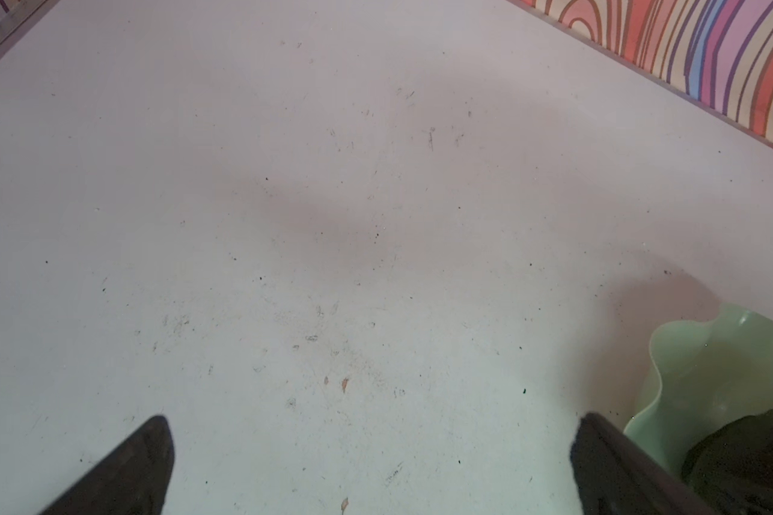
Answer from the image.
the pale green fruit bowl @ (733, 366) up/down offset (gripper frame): Down: 5.8 in
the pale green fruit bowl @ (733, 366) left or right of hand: Right
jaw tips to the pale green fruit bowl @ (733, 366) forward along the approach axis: 6.3 in
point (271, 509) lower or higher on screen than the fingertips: Lower
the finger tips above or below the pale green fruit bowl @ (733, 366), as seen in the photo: Below
